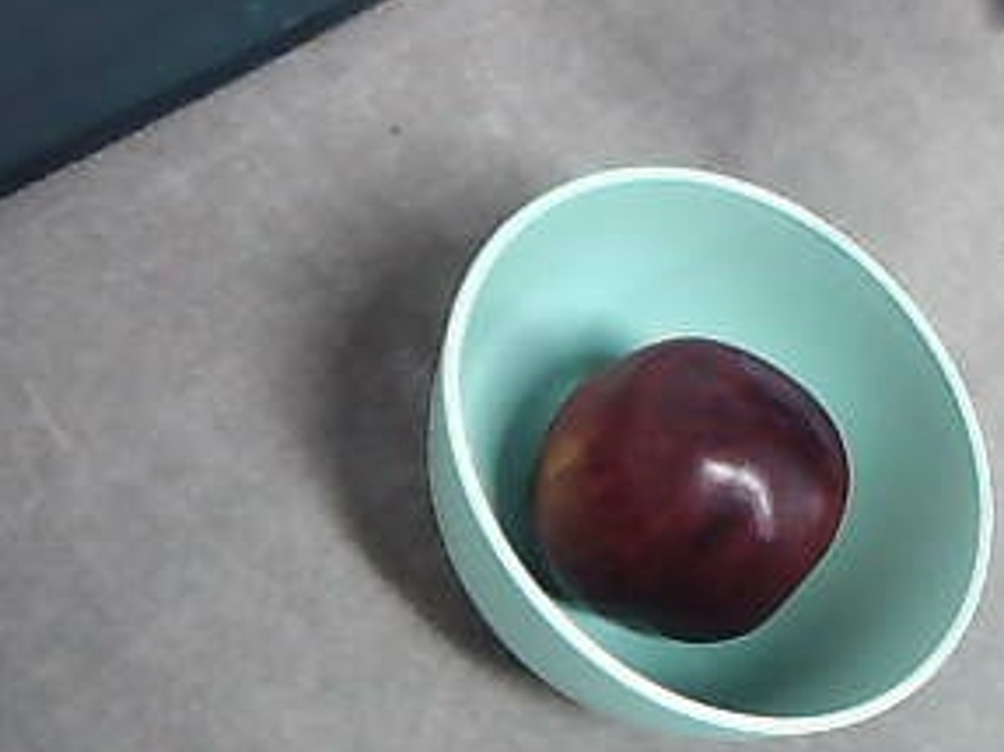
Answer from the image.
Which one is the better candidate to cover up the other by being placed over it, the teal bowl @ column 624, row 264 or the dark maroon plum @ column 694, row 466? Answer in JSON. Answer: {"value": "the teal bowl"}
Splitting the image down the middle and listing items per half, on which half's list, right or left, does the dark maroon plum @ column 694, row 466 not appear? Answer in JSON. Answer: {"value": "left"}
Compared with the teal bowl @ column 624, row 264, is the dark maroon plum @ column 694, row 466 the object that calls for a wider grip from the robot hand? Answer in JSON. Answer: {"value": "no"}
